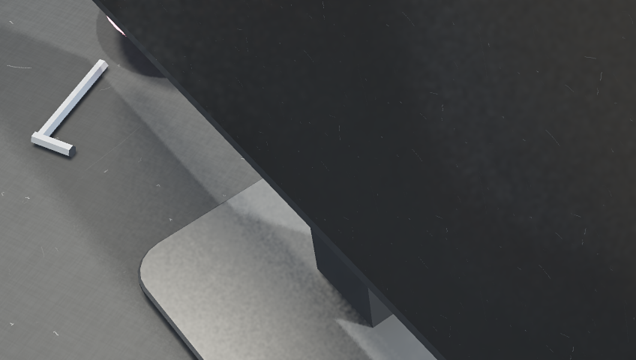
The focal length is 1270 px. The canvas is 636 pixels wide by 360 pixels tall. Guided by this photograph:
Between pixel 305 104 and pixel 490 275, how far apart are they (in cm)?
13.3

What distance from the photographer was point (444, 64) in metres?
0.462

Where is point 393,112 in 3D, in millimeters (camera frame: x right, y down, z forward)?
(31, -28, 524)

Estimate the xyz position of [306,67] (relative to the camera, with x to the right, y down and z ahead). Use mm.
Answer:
(-5, -51, 579)

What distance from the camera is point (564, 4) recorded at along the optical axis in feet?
1.236

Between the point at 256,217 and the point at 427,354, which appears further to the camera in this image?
the point at 256,217

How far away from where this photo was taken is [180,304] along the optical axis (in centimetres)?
76.2

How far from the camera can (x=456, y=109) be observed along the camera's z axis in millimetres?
474

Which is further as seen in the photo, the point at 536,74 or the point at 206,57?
the point at 206,57

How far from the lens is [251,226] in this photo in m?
0.794

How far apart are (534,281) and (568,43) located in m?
0.137

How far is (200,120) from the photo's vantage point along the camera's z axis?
2.853ft

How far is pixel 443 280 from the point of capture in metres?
0.575

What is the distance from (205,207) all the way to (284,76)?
0.228 m

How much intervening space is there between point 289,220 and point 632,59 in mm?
449

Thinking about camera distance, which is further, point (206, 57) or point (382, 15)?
point (206, 57)

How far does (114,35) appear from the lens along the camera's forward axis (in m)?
0.932
